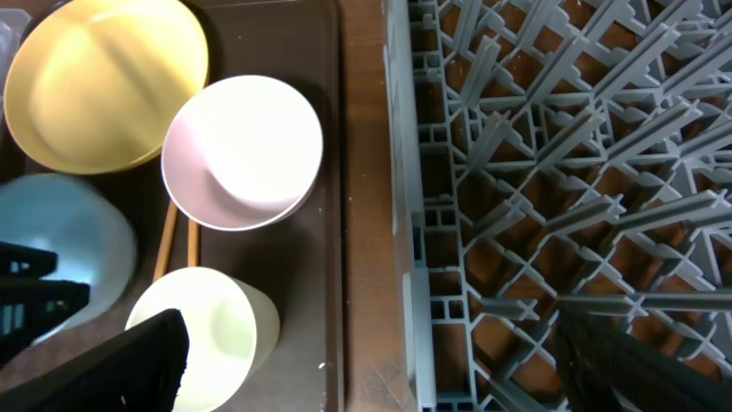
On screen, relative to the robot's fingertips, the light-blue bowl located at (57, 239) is higher.
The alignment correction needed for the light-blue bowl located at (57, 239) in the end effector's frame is 218 millimeters to the left and 60 millimeters down.
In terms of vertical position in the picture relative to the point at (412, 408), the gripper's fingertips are further up.
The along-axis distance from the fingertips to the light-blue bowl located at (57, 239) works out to 154 millimeters.
